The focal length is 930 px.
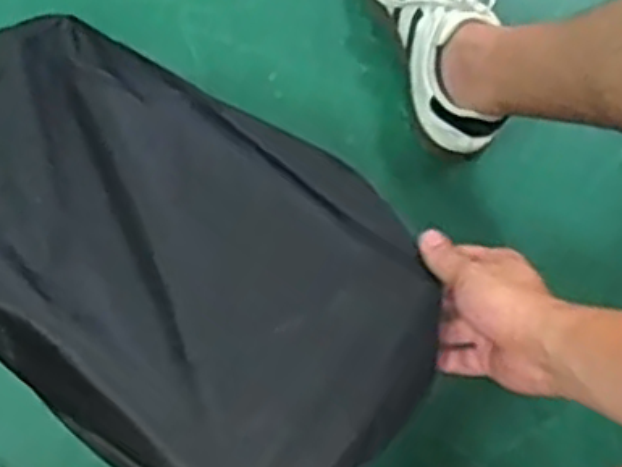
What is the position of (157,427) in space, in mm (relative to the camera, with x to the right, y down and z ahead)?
(-105, 132, 635)

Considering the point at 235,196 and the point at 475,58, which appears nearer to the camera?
the point at 235,196

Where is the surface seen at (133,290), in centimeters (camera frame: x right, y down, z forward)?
(-12.5, 4.0, 65.0)

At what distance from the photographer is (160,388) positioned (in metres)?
0.640

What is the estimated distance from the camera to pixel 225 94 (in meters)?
0.942

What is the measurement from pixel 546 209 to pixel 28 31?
1.725 feet

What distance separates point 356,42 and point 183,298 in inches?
16.32

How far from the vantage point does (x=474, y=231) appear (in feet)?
3.012

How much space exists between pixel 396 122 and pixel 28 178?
1.348 ft

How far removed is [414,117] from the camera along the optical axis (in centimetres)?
92.1

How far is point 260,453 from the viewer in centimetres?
64.5

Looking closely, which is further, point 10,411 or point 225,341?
point 10,411

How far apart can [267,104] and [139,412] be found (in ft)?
1.302

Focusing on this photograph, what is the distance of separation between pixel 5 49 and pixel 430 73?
39.4cm

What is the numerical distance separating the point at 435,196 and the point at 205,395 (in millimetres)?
365

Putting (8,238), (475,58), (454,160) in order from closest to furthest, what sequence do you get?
(8,238), (475,58), (454,160)

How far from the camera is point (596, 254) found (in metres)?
0.925

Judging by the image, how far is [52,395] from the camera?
0.651 meters

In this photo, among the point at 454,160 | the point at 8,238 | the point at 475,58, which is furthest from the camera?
the point at 454,160

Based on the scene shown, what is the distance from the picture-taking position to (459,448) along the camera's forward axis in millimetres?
877

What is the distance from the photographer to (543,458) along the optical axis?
88.0cm

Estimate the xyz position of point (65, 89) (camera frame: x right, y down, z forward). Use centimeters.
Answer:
(-18.1, -10.6, 67.1)

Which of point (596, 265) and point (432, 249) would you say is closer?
point (432, 249)
